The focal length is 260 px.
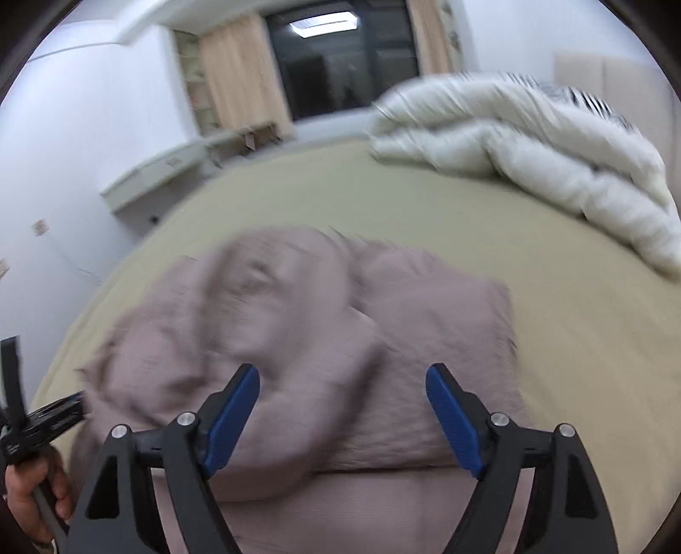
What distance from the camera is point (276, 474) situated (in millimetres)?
112

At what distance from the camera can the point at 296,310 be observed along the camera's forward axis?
183mm

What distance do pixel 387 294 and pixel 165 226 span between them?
934mm

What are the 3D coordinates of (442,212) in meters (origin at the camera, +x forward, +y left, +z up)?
(0.421, -0.178, 0.146)

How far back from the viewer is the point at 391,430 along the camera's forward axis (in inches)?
5.30

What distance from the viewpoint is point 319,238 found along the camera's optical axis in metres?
0.24

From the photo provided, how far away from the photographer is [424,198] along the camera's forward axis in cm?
47.6

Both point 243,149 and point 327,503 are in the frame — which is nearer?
point 327,503

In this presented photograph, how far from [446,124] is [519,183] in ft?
0.84

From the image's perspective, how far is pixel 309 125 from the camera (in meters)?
2.24

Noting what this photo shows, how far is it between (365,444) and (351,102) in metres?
2.92

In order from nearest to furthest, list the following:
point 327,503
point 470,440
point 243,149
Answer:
1. point 470,440
2. point 327,503
3. point 243,149

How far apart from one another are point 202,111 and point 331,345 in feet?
9.53

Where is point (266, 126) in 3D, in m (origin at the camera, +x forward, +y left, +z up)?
(2.156, 0.756, 1.694)

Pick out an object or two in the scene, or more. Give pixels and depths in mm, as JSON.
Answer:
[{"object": "duvet", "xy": [532, 149], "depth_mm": 365}, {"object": "jacket", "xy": [298, 307], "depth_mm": 184}]

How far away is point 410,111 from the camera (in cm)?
58.2

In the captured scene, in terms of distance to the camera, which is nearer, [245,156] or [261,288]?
[261,288]

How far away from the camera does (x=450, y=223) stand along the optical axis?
386 mm
